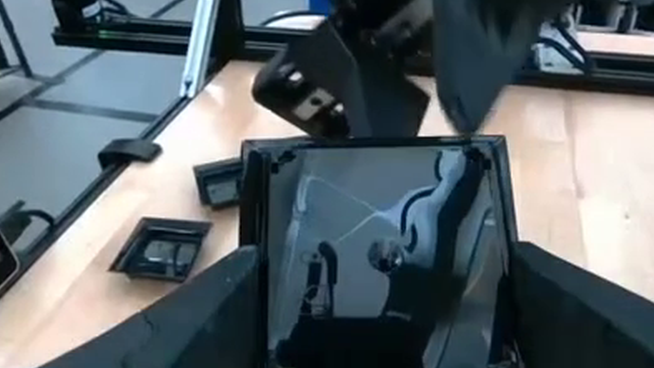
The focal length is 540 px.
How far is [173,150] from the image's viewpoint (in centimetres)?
55.3

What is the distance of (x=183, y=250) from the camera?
422 mm

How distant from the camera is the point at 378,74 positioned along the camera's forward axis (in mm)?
228

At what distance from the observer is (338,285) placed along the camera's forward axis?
4.16 inches

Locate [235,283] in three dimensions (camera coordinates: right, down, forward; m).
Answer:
(-0.015, 0.016, 0.086)

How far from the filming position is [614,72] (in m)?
0.620

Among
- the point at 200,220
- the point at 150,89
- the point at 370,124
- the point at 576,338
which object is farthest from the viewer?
the point at 150,89

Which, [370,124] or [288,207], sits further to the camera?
[370,124]

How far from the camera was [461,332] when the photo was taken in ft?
0.334

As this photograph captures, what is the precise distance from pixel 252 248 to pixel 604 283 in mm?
61

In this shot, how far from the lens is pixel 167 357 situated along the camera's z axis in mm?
63

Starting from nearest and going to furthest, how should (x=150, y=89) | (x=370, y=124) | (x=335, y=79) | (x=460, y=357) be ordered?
1. (x=460, y=357)
2. (x=370, y=124)
3. (x=335, y=79)
4. (x=150, y=89)

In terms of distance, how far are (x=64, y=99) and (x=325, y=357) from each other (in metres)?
2.739

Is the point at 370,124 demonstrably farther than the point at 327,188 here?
Yes

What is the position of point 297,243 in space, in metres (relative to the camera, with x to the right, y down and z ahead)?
(-0.006, 0.012, 0.109)

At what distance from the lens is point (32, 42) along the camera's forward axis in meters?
2.975

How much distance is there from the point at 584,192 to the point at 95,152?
2019mm

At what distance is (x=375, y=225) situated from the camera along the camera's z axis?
0.109 metres

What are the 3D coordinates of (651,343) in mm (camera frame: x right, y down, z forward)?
(39, 19, 65)

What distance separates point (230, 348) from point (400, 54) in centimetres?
17.8

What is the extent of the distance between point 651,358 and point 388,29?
0.189 metres

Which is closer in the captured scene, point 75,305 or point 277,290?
point 277,290

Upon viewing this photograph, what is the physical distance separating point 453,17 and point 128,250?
33.0 centimetres
